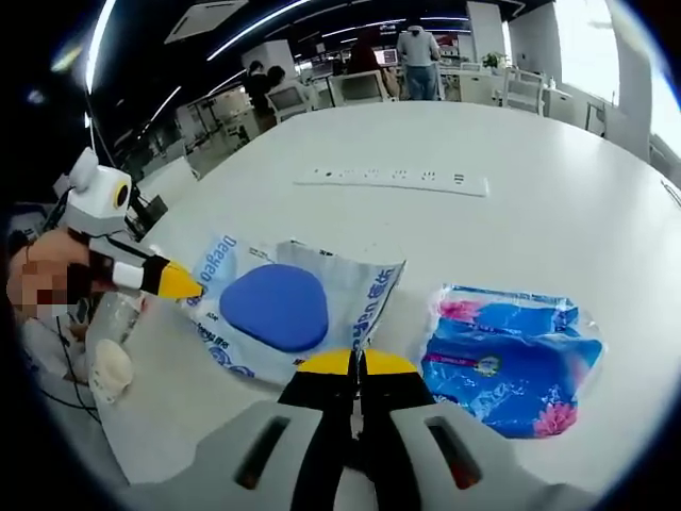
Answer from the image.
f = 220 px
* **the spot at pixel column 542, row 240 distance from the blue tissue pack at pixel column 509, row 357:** 0.146 metres
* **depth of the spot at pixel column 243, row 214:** 0.327 metres
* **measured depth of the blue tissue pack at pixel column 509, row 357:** 0.102 metres
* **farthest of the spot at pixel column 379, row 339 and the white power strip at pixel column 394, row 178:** The white power strip at pixel column 394, row 178
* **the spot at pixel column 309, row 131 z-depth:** 0.596 metres
